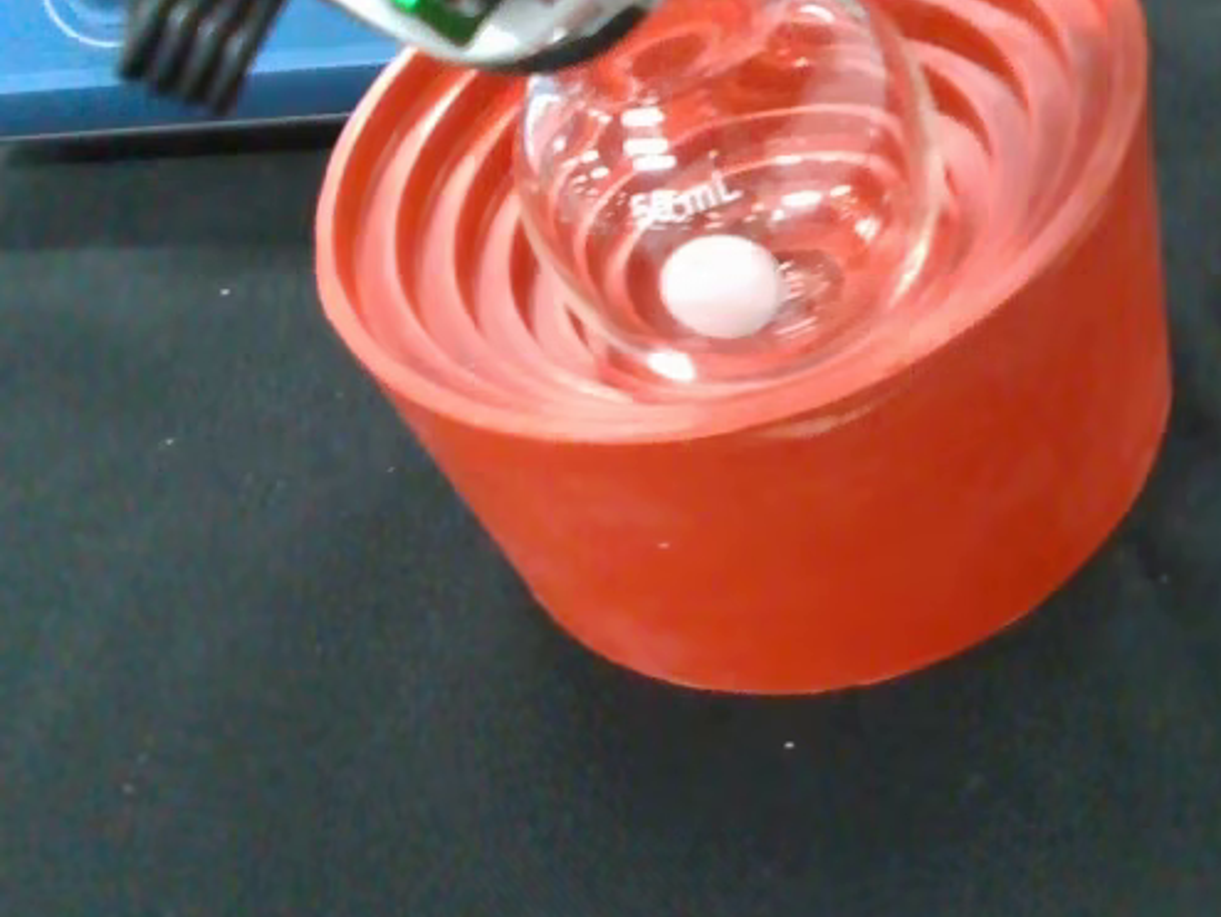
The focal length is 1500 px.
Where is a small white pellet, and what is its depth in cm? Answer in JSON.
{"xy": [722, 290], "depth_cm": 16.2}
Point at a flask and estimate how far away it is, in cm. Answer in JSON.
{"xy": [742, 176], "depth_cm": 16.0}
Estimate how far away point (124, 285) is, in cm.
25.8
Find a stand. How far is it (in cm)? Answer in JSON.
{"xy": [841, 498], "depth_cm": 15.1}
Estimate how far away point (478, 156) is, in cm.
18.8
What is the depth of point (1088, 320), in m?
0.154
